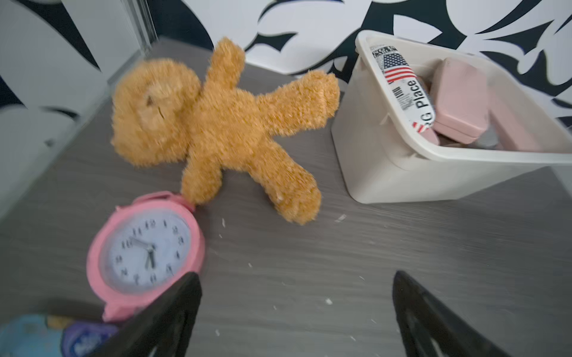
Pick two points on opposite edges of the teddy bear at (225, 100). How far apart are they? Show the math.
True size ≈ 20.4 cm
Endpoints: (206, 201), (237, 45)
Apparent size = √((237 − 206)² + (201 − 45)²) = 159 px
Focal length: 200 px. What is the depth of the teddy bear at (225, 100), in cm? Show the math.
Distance from the camera = focal length × true size / apparent size = 200 × 20.4 / 159 = 25.7 cm
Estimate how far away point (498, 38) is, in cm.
44.8
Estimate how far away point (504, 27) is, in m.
0.43
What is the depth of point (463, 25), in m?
0.43
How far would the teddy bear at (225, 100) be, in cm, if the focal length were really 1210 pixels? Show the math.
Distance from the camera = focal length × true size / apparent size = 1210 × 20.4 / 159 = 155.2 cm
